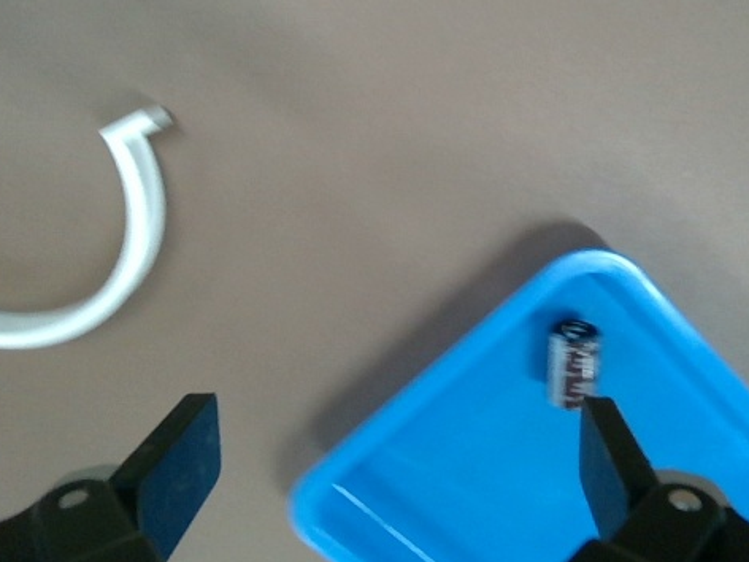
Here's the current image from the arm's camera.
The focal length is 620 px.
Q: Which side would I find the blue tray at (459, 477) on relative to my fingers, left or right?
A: right
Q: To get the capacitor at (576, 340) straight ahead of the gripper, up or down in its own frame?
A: down
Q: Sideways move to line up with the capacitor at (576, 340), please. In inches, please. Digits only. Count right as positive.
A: 3.5
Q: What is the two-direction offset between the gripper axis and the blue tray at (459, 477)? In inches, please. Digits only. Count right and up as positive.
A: 0.9, -5.6
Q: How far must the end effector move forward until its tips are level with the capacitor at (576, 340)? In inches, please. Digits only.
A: 7.3
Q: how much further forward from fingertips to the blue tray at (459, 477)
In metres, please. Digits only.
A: 0.227
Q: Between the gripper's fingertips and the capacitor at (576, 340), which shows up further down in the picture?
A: the gripper's fingertips
